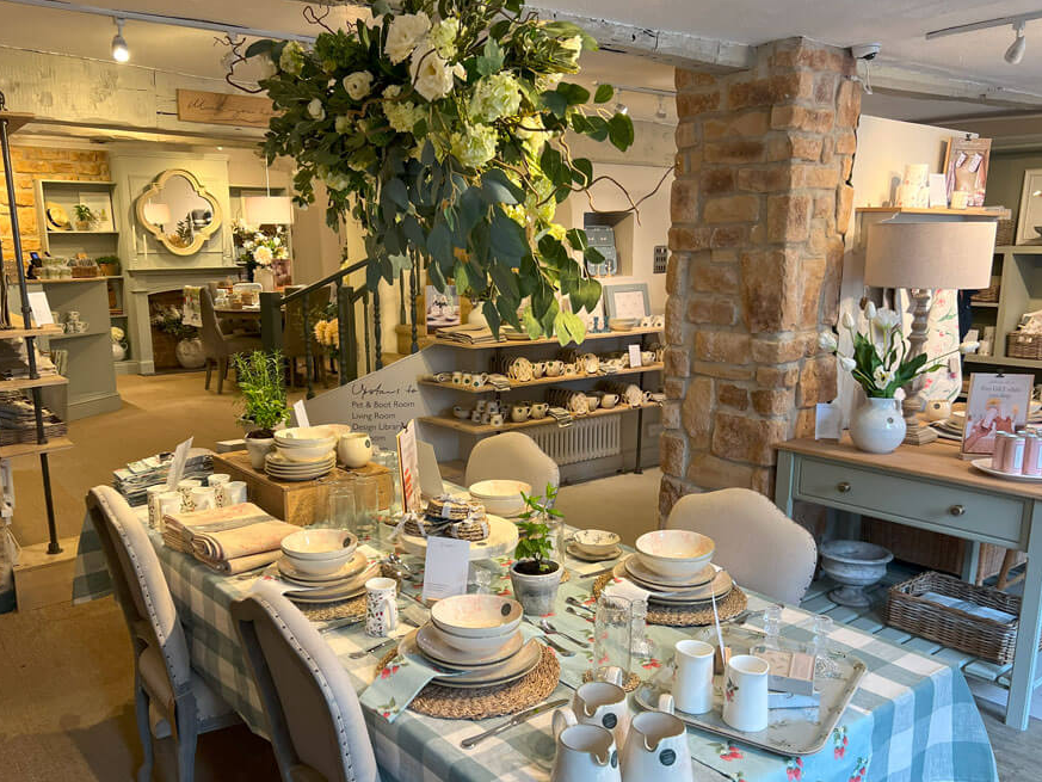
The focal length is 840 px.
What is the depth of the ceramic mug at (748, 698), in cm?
136.9
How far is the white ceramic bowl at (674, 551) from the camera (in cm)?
191.7
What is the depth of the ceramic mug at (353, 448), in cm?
254.7
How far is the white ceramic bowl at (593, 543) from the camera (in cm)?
217.6
